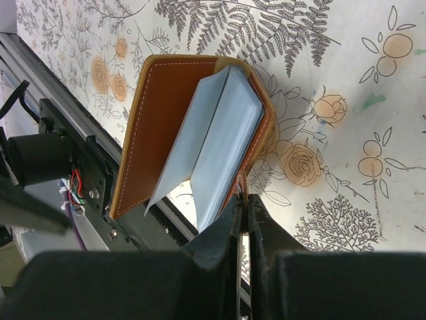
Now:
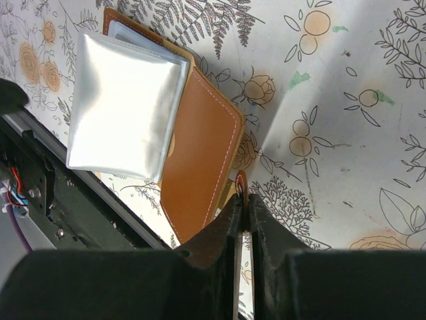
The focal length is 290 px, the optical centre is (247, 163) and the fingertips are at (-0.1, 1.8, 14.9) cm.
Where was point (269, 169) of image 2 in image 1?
[334, 187]
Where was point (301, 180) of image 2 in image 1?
[368, 200]
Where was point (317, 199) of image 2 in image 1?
[385, 221]
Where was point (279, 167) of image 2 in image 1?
[345, 185]
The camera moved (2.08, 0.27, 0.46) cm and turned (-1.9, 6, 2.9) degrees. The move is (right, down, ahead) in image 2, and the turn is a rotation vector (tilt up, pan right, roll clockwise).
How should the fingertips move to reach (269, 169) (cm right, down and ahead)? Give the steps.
Match in image 1: (334, 187)
Lens distortion: small
Without the rotation = (334, 187) rotated by (1.9, -6, -2.9) degrees = (302, 173)
Shift in x = 302 - 269 = 33 px
Pixels from centre = 302 - 247 = 55 px
Depth = (focal length * move right - pixels from centre * move ahead) / shift = (290 * 2.08 - 55 * 0.46) / 33 = (603.2 - 25.3) / 33 = 577.9 / 33 = 17.5 cm
Right of the camera = (x - centre x) * depth / focal length = (269 - 247) * 17.5 / 290 = 1.3 cm
Down from the camera = (y - centre y) * depth / focal length = (169 - 163) * 17.5 / 290 = 0.4 cm
From the fingertips = (right, down, depth) - fingertips = (1.3, 0.4, 17.5) - (-0.1, 1.8, 14.9) = (1.4, -1.4, 2.6) cm
Would closing now pinch that exact spot? no
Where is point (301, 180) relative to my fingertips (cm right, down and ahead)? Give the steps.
Match in image 1: (368, 200)
Lens distortion: small
Without the rotation = (368, 200) rotated by (1.9, -6, -2.9) degrees = (335, 184)
Shift in x = 335 - 301 = 34 px
Pixels from centre = 335 - 247 = 88 px
Depth = (focal length * move right - pixels from centre * move ahead) / shift = (290 * 2.08 - 88 * 0.46) / 34 = (603.2 - 40.48) / 34 = 562.72 / 34 = 16.6 cm
Right of the camera = (x - centre x) * depth / focal length = (301 - 247) * 16.6 / 290 = 3.1 cm
Down from the camera = (y - centre y) * depth / focal length = (180 - 163) * 16.6 / 290 = 1.0 cm
From the fingertips = (right, down, depth) - fingertips = (3.1, 1.0, 16.6) - (-0.1, 1.8, 14.9) = (3.2, -0.8, 1.7) cm
Would closing now pinch that exact spot? no
